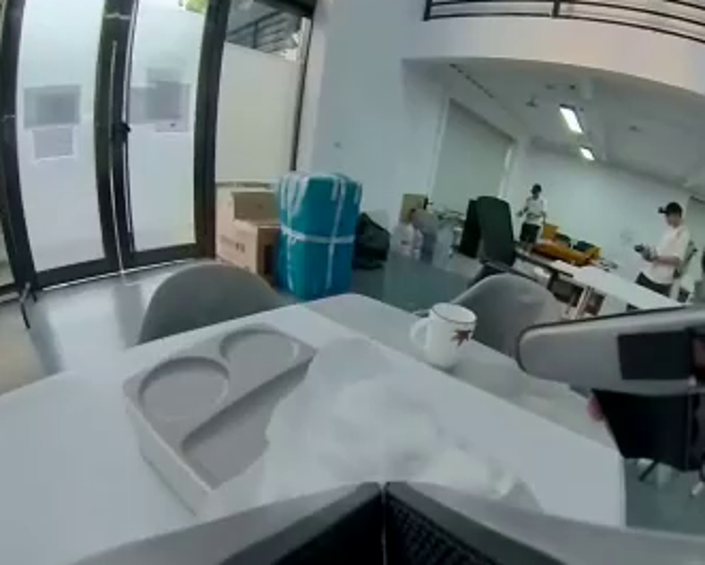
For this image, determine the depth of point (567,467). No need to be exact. 31 cm
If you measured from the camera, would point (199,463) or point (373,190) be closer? point (199,463)
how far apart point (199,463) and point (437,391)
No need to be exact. 34 cm
